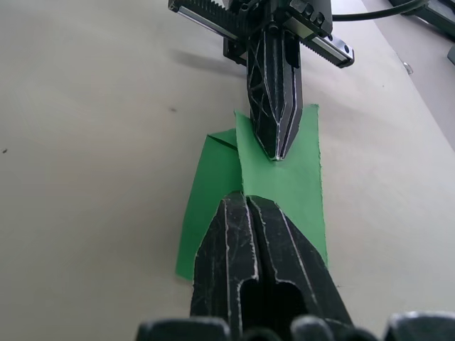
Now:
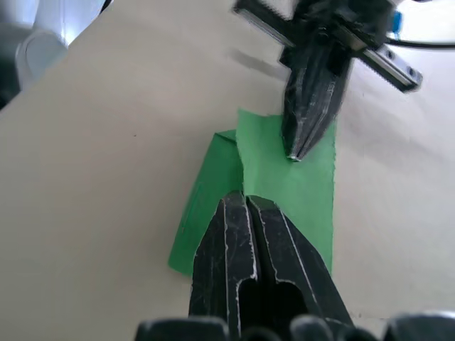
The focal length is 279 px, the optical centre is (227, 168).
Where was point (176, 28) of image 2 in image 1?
[107, 35]
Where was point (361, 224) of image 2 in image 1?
[346, 211]
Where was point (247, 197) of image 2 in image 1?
on the gripper
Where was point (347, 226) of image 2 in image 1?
[335, 218]
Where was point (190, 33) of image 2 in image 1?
[125, 39]
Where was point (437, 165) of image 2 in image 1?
[385, 133]
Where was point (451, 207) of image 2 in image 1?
[405, 171]
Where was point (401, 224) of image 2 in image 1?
[375, 200]
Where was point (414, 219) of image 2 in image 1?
[383, 192]
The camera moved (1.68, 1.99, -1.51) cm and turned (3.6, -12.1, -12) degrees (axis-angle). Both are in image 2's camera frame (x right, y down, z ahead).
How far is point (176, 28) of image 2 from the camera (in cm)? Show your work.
Match in image 1: (107, 35)
Lens distortion: small
Corrected for the turn = (107, 35) rotated by (-3.6, 12.1, 12) degrees = (199, 48)
Disparity in x = 199 - 176 = 23 px
Pixels from centre = 199 - 227 = -28 px
Depth = (focal length * move right - pixels from centre * move ahead) / disparity = (279 * 1.68 - (-28) * (-1.51)) / 23 = (468.72 - 42.28) / 23 = 426.44 / 23 = 18.5 cm
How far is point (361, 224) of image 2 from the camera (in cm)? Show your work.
Match in image 1: (346, 211)
Lens distortion: small
Corrected for the turn = (346, 211) rotated by (-3.6, 12.1, 12) degrees = (410, 269)
Disparity in x = 410 - 361 = 49 px
Pixels from centre = 410 - 227 = 183 px
Depth = (focal length * move right - pixels from centre * move ahead) / disparity = (279 * 1.68 - 183 * (-1.51)) / 49 = (468.72 - (-276.33)) / 49 = 745.05 / 49 = 15.2 cm
